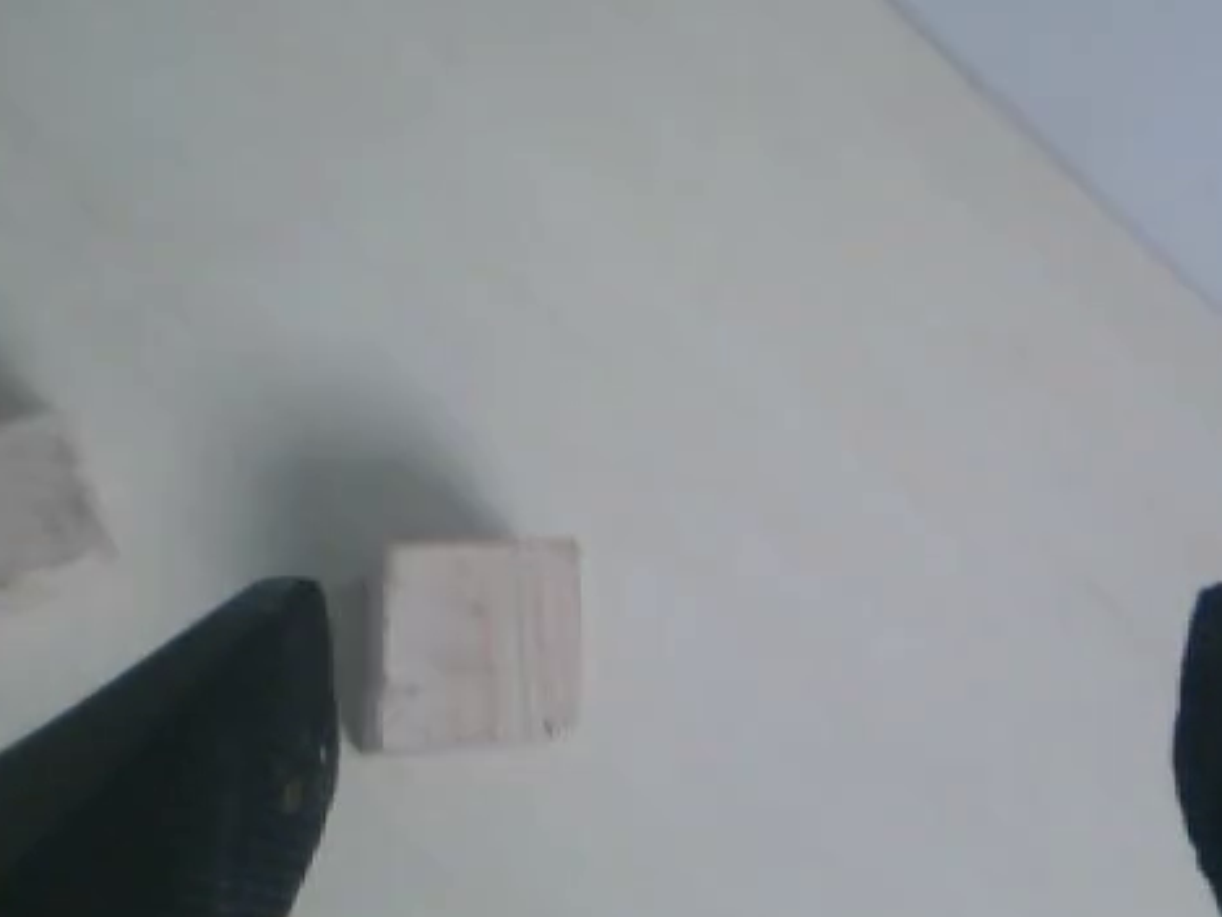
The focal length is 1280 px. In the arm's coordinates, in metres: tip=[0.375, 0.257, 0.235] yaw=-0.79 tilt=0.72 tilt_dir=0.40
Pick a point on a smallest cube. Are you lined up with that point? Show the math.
Smallest cube: at (3, 504)
Spot straight below the gripper: (457, 692)
Error right in the image ≈ -0.106 m
Error up in the image ≈ 0.041 m
Image right, in the arm's axes = (cos(yaw), sin(yaw)) = (cos(-0.79), sin(-0.79)) = (0.704, -0.710)
Image up, in the arm's axes = (-sin(yaw), cos(yaw)) = (0.710, 0.704)
Move = error right × image right + error up × image up = -0.106 × (0.704, -0.710) + 0.041 × (0.710, 0.704) = (-0.046, 0.104) m
New position = tip + move = (0.375, 0.257) + (-0.046, 0.104) = (0.329, 0.361) m
Length of the move = √((-0.046)² + 0.104²) = 0.114 m
Lined up (within 0.02 m)? 0.114 ≥ 0.02, so no
